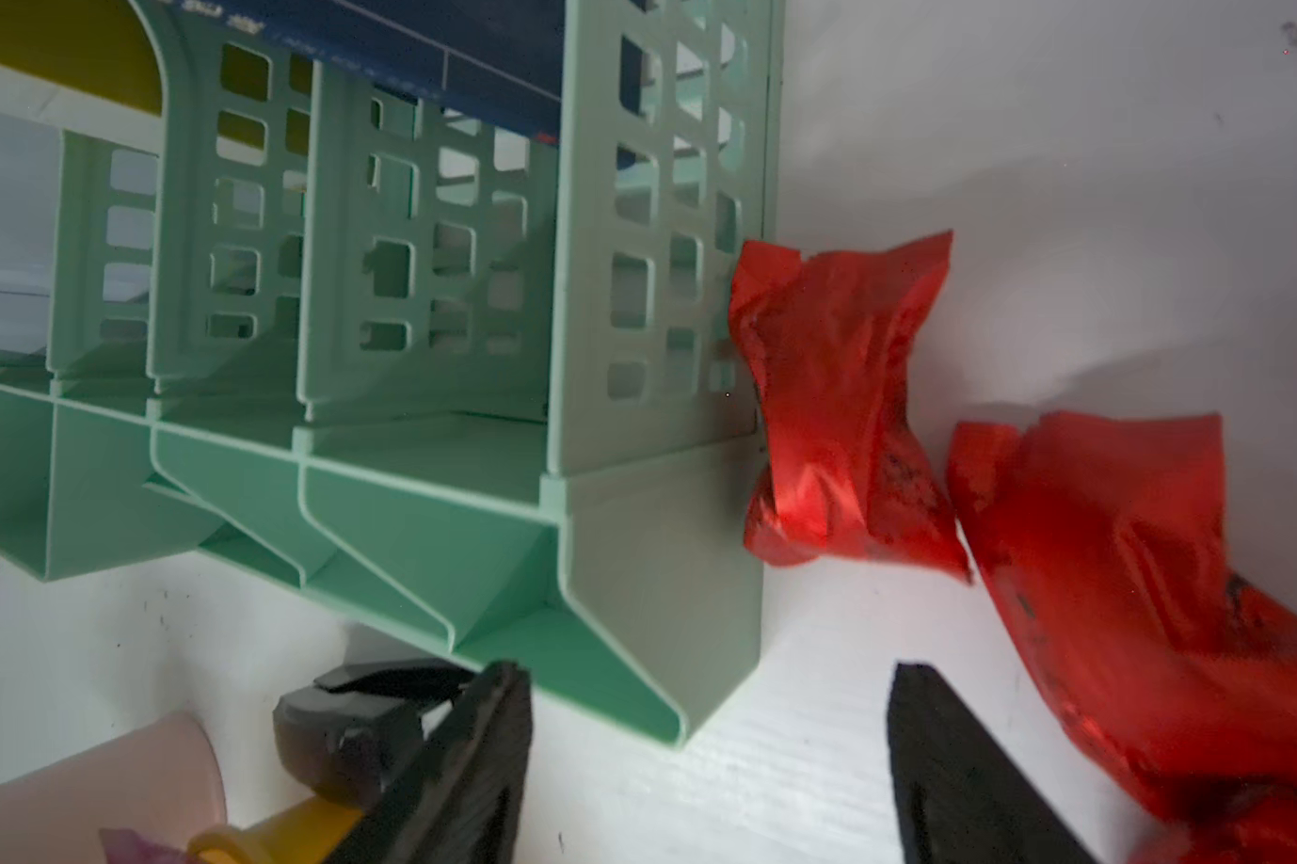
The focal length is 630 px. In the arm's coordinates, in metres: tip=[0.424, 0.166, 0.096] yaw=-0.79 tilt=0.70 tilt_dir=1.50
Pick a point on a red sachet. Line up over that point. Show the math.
Red sachet: pixel (825, 319)
Going straight down, the gripper lands at: (850, 553)
Offset right in the image ≈ 0.005 m, ignoring height (the point only appears left of the landing spot because of the viewpoint)
Offset up in the image ≈ 0.057 m
Image right, in the arm's axes = (cos(yaw), sin(yaw)) = (cos(-0.79), sin(-0.79)) = (0.704, -0.710)
Image up, in the arm's axes = (-sin(yaw), cos(yaw)) = (0.710, 0.704)
Move = offset right * image right + offset up * image up = 0.005 * (0.704, -0.710) + 0.057 * (0.710, 0.704) = (0.044, 0.037) m
New position = tip + move = (0.424, 0.166) + (0.044, 0.037) = (0.468, 0.203) m
Distance to move = sqrt(0.044^2 + 0.037^2) = 0.057 m
Lined up before moving (within 0.02 m)? 0.057 >= 0.02, so no
